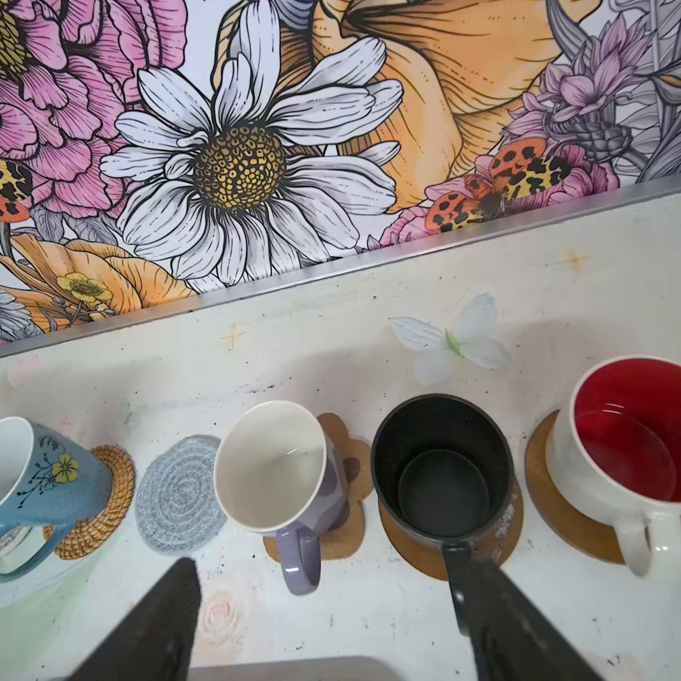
[INFO] tool tip to the paw coaster at [348, 531] along axis: 16 cm.
[INFO] gripper approach distance the grey woven coaster at [178, 501]: 22 cm.
[INFO] forward fingertip travel left to the rattan coaster at [120, 495]: 24 cm.
[INFO] camera range to the light blue cup at [28, 471]: 31 cm.
[INFO] the red-lined white cup at [652, 436] side-to-side offset from the gripper axis: 23 cm right.
[INFO] remaining stroke from the gripper tips to the black cup at [440, 466]: 18 cm.
